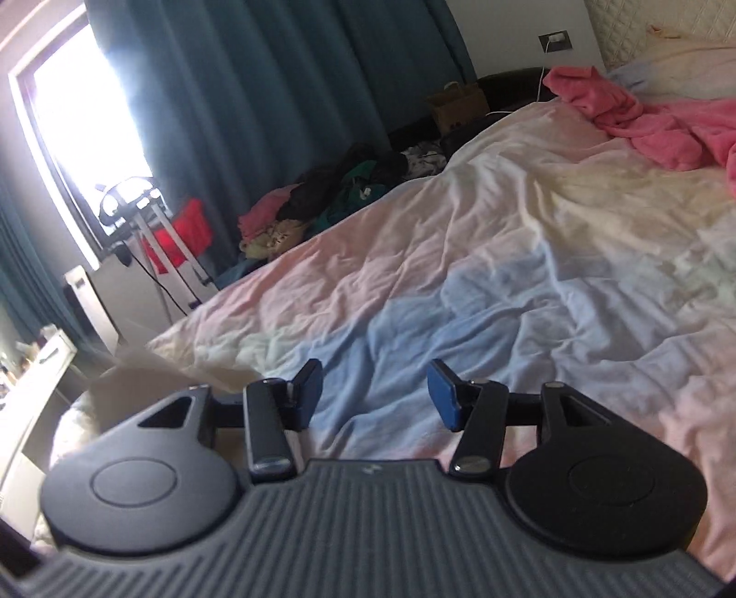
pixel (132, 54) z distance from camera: 105.2 centimetres.
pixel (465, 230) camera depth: 51.8 centimetres.
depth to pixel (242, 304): 58.9 centimetres.
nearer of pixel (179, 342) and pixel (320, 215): Pixel (179, 342).
